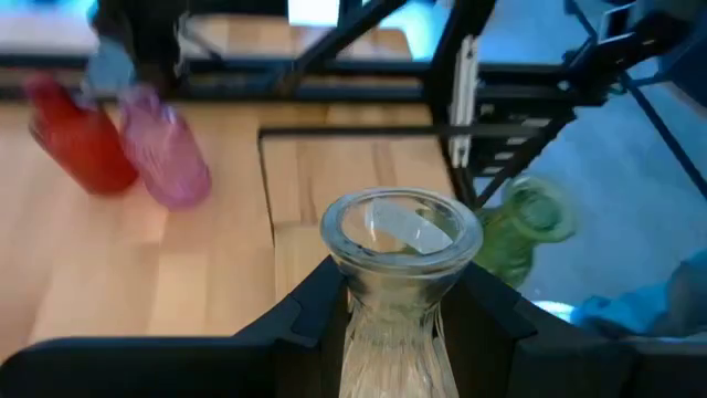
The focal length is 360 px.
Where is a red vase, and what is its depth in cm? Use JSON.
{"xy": [74, 132], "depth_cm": 31.0}
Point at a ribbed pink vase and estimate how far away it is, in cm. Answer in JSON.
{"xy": [162, 153], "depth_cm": 33.1}
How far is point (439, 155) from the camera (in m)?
0.473
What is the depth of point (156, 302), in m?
0.334
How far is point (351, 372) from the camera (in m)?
0.096
